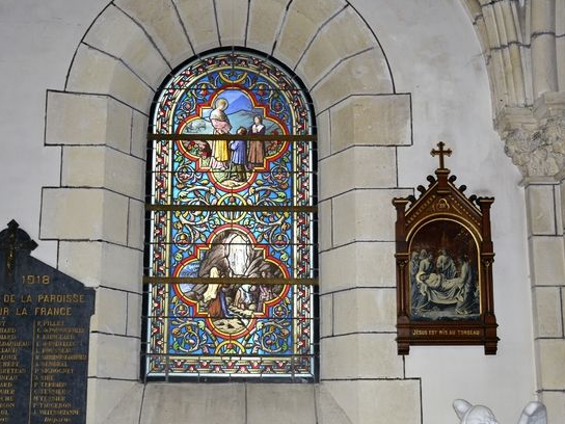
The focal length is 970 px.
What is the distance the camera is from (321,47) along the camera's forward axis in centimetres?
776

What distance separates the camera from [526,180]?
23.1ft

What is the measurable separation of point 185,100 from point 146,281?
1.59 m

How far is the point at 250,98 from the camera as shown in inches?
318

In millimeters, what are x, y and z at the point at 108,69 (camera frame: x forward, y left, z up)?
(7424, 1333, 1093)

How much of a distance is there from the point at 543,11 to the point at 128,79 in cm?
318

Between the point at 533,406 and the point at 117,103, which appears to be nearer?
the point at 533,406

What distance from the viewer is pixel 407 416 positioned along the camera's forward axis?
674 cm

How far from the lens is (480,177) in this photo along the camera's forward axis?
284 inches

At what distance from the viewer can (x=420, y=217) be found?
7046mm

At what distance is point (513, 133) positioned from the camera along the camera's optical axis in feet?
23.1

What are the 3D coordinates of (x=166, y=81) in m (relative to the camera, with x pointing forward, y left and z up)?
(8.07, 0.96, 1.09)

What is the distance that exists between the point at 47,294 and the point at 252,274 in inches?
63.4

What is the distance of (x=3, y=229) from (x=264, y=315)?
2.06 m

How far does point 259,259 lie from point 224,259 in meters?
0.27

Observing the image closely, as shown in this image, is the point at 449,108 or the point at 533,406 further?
the point at 449,108

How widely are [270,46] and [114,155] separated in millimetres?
1700

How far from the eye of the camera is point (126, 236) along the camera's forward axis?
732cm

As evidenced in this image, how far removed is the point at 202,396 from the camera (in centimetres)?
704

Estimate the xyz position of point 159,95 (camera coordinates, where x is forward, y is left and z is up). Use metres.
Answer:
(8.02, 1.02, 0.97)
